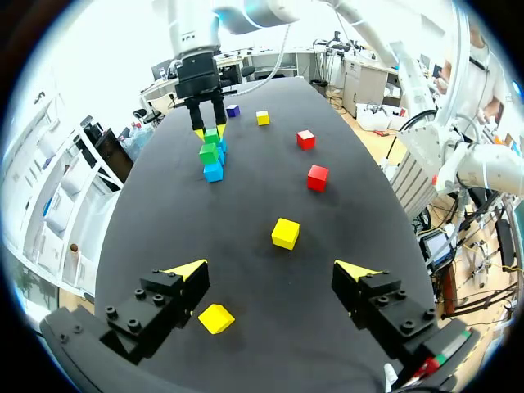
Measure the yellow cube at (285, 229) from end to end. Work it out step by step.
True span ≈ 3.9 cm
Endpoints: (280, 246), (289, 220)
Span in the image = √((289 - 280)² + (246 - 220)²) = 28 px
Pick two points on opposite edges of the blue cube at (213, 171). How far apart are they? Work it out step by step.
True span ≈ 3.9 cm
Endpoints: (204, 175), (223, 169)
Span in the image = √((223 - 204)² + (175 - 169)²) = 20 px
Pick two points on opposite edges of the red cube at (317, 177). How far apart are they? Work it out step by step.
True span ≈ 4.0 cm
Endpoints: (314, 189), (320, 167)
Span in the image = √((320 - 314)² + (189 - 167)²) = 23 px
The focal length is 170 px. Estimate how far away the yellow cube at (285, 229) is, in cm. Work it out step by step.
Distance from the camera = focal length · true span / span in the image = 170 · 3.9 / 28 = 23.7 cm
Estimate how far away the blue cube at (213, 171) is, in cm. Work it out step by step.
Distance from the camera = focal length · true span / span in the image = 170 · 3.9 / 20 = 33.1 cm
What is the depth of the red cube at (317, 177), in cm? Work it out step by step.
Distance from the camera = focal length · true span / span in the image = 170 · 4.0 / 23 = 29.6 cm
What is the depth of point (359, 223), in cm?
25.4
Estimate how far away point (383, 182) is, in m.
0.294
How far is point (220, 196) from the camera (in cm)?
31.6
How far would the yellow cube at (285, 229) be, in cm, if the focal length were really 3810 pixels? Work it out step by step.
Distance from the camera = focal length · true span / span in the image = 3810 · 3.9 / 28 = 530.7 cm
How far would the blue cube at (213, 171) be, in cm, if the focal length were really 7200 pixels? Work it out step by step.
Distance from the camera = focal length · true span / span in the image = 7200 · 3.9 / 20 = 1404.0 cm
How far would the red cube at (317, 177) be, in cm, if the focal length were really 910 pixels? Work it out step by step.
Distance from the camera = focal length · true span / span in the image = 910 · 4.0 / 23 = 158.3 cm
